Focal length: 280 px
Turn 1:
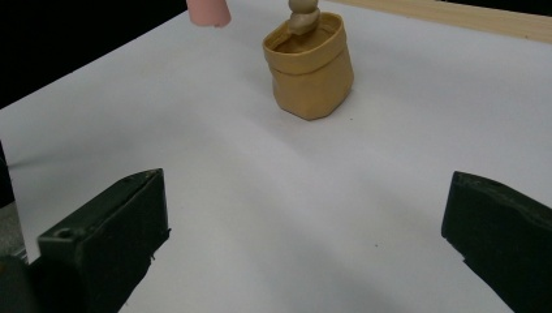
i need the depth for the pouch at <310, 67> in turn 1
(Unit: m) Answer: 0.239
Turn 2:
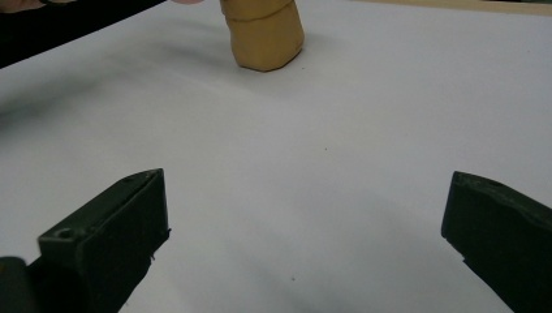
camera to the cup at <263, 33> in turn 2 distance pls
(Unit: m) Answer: 0.279
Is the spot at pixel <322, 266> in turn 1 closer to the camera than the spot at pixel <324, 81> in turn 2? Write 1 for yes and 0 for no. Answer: 1
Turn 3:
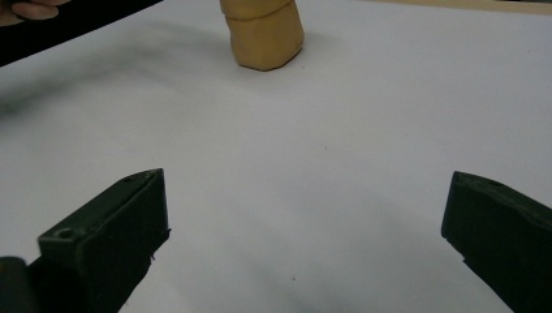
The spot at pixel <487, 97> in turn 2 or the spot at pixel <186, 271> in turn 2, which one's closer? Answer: spot at pixel <186, 271> in turn 2
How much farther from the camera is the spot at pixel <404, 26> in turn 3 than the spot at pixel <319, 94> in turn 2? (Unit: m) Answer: 0.064
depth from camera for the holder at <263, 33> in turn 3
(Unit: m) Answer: 0.279
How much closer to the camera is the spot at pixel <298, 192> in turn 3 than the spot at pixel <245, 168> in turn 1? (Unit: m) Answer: 0.077
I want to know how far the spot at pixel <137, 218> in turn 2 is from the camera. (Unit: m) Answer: 0.074
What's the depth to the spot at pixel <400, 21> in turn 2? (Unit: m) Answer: 0.341
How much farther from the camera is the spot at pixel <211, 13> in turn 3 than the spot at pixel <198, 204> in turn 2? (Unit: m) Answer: 0.279
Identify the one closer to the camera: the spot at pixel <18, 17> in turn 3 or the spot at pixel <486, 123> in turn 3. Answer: spot at pixel <486, 123> in turn 3
